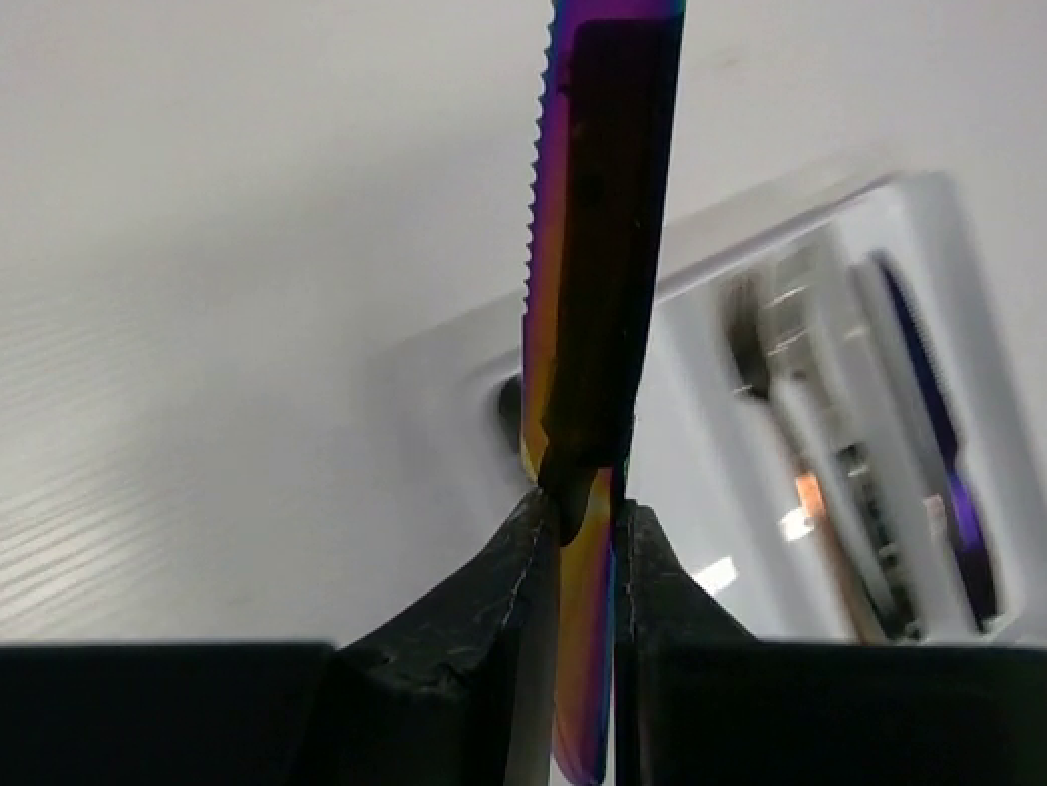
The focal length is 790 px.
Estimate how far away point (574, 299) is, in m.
0.12
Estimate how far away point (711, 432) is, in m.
0.35
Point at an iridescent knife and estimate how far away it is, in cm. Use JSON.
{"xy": [618, 1], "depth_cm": 9.9}
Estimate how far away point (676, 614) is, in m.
0.09
